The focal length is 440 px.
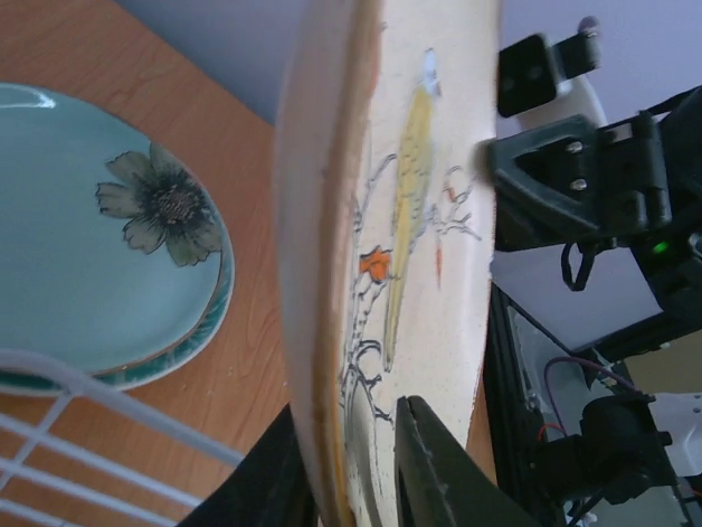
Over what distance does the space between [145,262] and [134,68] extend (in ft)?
0.764

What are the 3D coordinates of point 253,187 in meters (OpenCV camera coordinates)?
(-0.100, -0.078, 0.447)

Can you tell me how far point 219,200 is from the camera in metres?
0.404

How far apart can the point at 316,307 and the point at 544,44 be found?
0.877 ft

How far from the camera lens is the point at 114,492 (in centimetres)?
23.3

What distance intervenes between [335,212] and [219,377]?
281 mm

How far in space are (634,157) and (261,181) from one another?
13.28 inches

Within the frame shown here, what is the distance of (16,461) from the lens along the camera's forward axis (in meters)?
0.211

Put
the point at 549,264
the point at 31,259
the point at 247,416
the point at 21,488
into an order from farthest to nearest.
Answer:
the point at 549,264 > the point at 247,416 > the point at 31,259 > the point at 21,488

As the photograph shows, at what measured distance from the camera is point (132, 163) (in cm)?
32.5

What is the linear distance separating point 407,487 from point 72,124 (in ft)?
1.119

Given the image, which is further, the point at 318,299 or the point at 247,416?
the point at 247,416

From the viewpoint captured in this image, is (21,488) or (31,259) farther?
(31,259)

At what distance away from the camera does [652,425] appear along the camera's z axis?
1.395 ft

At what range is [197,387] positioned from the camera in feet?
0.974

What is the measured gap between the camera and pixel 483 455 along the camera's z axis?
478 millimetres

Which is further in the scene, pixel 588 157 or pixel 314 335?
pixel 588 157

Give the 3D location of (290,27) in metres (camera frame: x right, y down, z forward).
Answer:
(-0.072, -0.280, 0.516)

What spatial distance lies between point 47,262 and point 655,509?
86.3cm

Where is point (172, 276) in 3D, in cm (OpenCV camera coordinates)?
(-12.4, 0.9, 30.4)

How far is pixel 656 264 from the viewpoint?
0.996 feet

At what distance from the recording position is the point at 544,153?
0.241 m

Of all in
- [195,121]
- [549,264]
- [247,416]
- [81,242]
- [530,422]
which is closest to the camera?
[81,242]
